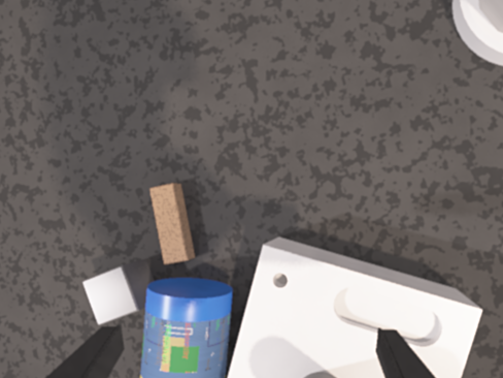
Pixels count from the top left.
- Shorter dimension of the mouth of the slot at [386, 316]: 0.9 inches
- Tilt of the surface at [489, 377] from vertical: 90°
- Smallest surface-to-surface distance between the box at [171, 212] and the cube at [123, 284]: 0.8 inches
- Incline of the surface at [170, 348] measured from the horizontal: 3°
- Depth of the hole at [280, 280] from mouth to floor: 0.5 inches
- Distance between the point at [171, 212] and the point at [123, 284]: 2.4 inches
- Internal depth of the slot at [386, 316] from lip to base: 0.3 inches
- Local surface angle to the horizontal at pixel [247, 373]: 0°
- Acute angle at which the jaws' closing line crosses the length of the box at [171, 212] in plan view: 78°
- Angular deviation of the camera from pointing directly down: 15°
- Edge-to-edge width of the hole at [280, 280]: 0.4 inches
